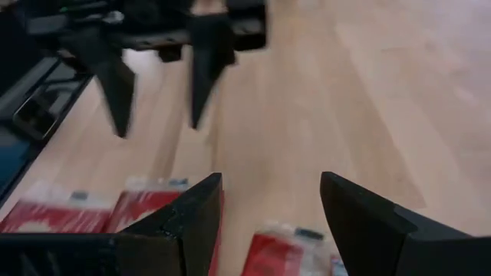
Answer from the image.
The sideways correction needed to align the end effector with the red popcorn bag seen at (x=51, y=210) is 20 centimetres left.
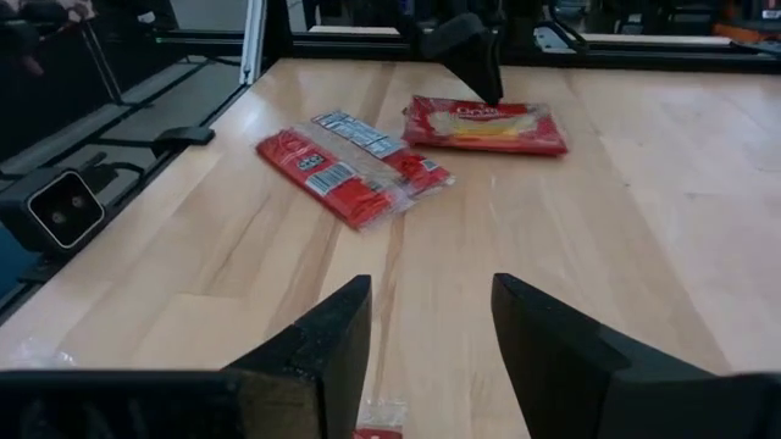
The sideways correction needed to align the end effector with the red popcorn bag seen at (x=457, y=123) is 5 centimetres right.
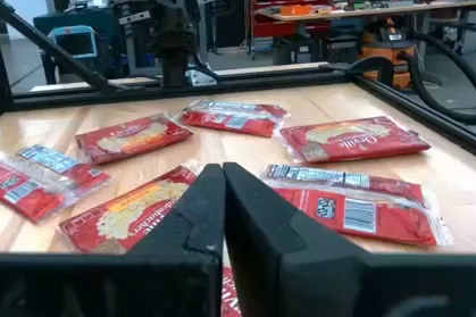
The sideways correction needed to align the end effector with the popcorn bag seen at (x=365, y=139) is 22 centimetres right.
